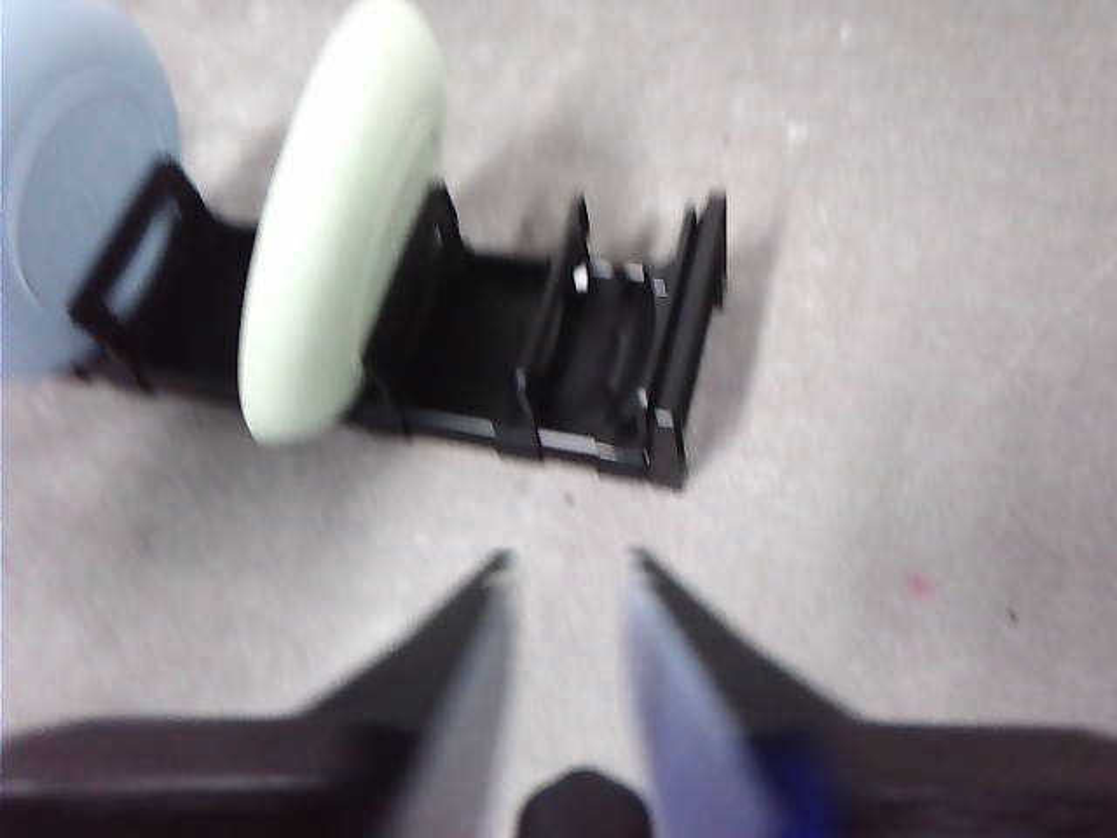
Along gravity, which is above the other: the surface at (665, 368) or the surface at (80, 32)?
The surface at (80, 32)
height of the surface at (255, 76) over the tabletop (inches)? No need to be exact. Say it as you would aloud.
Zero inches
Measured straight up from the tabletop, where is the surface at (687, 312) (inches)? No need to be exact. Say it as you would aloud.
Three inches
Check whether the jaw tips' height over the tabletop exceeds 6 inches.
Yes
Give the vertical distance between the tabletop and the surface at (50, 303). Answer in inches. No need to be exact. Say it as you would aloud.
Three inches
